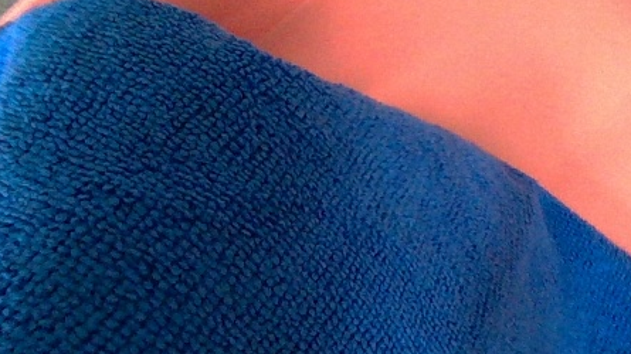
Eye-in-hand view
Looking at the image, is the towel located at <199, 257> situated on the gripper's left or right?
left
